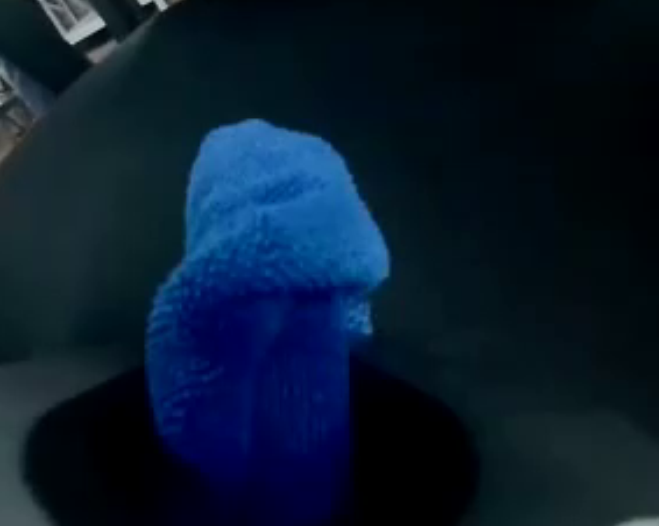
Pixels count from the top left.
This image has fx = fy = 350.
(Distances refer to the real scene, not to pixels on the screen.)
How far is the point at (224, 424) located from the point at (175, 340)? 0.8 inches
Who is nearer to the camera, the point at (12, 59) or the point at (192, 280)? the point at (192, 280)
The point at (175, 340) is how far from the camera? 2.8 inches
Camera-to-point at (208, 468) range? 3.0 inches
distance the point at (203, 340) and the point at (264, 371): 0.5 inches
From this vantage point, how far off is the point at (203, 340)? 2.7 inches
